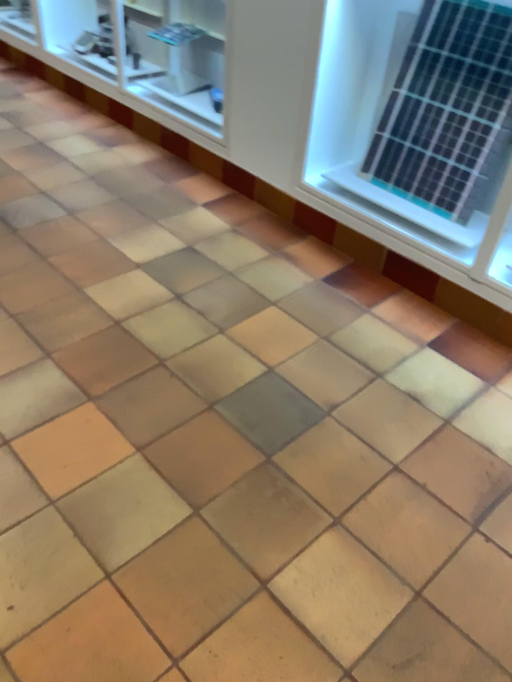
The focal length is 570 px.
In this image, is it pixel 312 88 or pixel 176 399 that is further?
pixel 312 88

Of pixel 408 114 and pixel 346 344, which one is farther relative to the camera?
pixel 408 114

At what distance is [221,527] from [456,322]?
1.20 meters

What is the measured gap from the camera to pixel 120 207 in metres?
2.57

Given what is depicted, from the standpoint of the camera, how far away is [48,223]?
2422 mm

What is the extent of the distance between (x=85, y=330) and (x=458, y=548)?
1.31m

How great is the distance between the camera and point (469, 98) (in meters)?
2.07

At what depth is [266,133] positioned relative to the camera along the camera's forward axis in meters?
2.48

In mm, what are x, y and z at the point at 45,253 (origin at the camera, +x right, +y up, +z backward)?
(-825, 318, -2258)

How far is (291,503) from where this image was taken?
1.48 m

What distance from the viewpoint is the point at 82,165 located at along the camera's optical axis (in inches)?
113

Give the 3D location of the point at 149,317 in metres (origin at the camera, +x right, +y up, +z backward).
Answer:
(-0.37, 0.06, -2.00)

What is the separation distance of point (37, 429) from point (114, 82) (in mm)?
2409

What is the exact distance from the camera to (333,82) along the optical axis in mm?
2361

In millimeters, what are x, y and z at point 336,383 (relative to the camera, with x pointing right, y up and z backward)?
(257, -158, -1818)

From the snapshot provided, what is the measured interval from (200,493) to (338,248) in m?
1.30

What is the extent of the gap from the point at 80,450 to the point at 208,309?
721mm

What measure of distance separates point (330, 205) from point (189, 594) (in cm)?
163

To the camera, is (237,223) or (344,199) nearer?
(344,199)

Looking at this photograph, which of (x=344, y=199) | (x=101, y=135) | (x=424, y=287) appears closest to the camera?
(x=424, y=287)

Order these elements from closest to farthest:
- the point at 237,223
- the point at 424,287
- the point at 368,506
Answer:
the point at 368,506 → the point at 424,287 → the point at 237,223

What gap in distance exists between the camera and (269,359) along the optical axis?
74.2 inches

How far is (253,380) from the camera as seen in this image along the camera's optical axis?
181cm
